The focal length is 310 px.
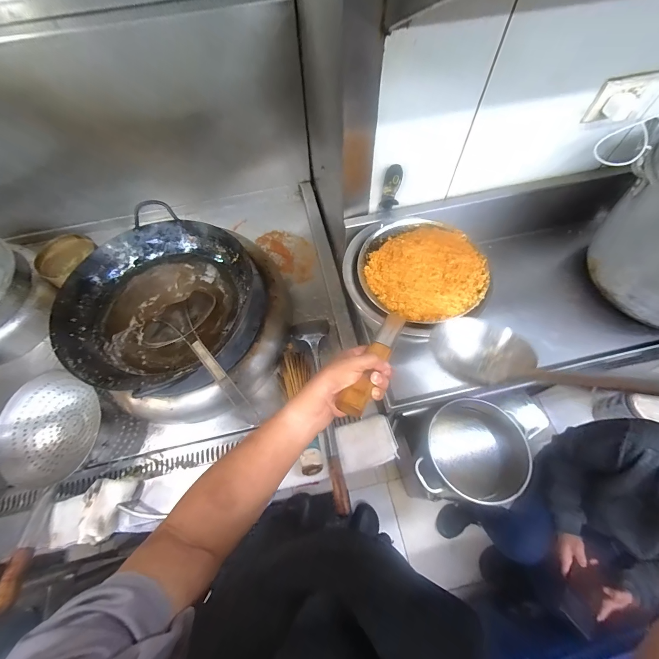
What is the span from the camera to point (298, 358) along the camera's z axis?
2.584ft

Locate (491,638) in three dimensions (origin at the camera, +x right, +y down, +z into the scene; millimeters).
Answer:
(529, 1006, 1001)

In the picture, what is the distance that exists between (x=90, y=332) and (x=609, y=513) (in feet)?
4.382

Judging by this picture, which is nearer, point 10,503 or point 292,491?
point 10,503

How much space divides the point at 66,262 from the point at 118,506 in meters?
0.696

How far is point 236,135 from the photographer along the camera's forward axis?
966 millimetres

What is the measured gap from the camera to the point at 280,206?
1.071m

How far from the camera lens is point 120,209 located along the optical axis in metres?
1.007

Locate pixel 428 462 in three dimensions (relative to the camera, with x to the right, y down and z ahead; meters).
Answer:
(0.269, 0.363, 0.836)

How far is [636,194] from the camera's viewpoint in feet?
2.018

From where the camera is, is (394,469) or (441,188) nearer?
(441,188)

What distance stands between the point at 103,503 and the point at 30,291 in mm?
623

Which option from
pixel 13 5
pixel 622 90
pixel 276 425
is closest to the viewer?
pixel 276 425

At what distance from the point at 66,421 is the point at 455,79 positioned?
1.087m

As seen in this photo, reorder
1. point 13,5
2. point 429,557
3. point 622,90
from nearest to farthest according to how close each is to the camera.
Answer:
point 622,90 < point 13,5 < point 429,557

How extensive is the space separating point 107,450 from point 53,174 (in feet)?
2.749

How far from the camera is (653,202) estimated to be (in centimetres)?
57.3

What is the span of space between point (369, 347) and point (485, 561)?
1.234 meters

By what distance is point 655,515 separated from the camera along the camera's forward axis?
0.701 metres

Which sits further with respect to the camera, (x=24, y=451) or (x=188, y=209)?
(x=188, y=209)

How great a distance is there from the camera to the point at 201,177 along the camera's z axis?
0.988 metres

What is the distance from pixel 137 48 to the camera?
729 millimetres

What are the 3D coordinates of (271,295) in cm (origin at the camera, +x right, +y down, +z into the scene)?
(-15.3, -9.1, 81.7)
